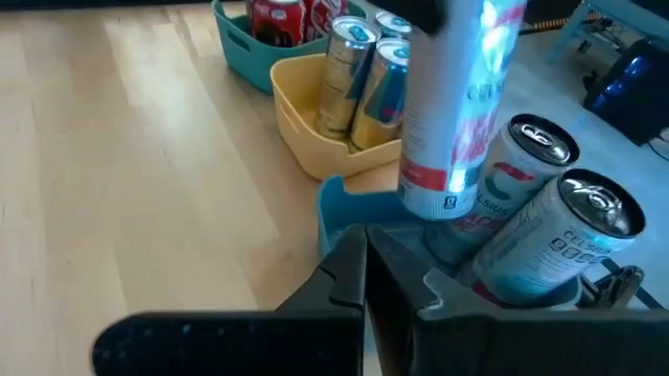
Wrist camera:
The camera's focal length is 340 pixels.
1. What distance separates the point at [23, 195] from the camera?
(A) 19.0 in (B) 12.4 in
B
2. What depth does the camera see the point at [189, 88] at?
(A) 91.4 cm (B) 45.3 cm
B
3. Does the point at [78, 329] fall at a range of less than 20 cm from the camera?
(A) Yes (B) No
B
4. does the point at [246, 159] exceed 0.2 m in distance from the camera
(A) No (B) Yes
B
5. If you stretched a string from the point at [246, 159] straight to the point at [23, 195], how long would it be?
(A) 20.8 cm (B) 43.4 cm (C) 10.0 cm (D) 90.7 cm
A
